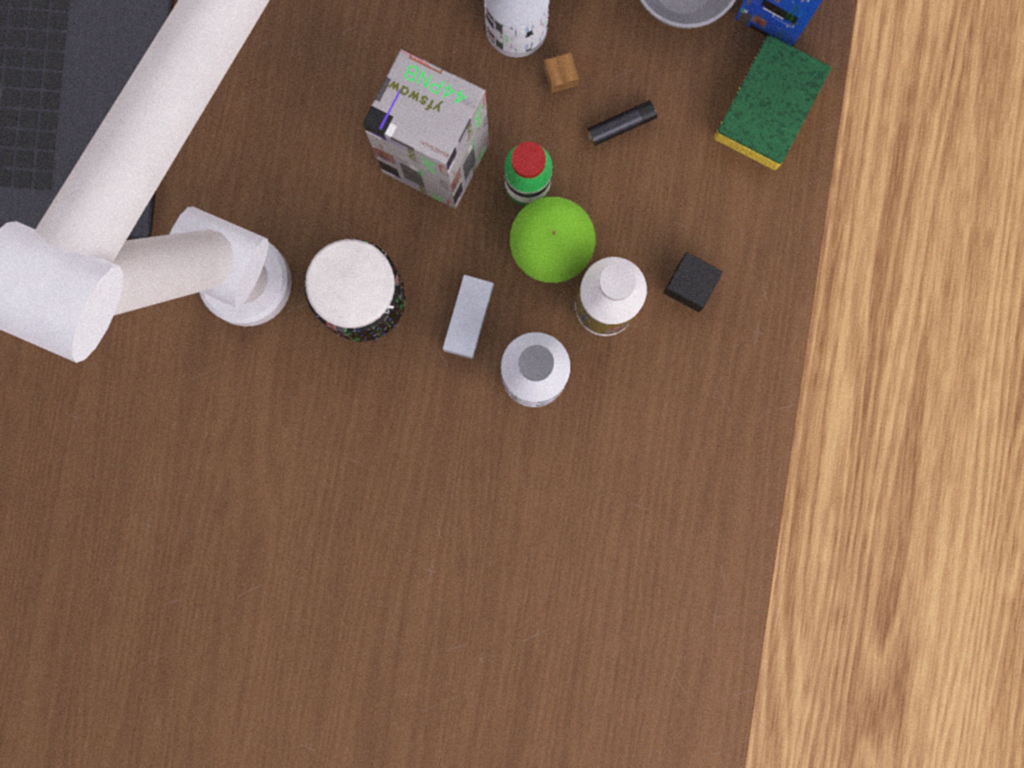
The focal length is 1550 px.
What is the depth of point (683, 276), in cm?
141.2
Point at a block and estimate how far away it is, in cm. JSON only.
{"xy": [561, 72], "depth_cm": 143.6}
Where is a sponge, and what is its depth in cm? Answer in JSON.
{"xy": [772, 102], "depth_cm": 142.7}
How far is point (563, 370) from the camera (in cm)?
133.4
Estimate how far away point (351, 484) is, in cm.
143.8
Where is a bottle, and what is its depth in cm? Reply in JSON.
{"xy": [610, 296], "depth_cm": 127.1}
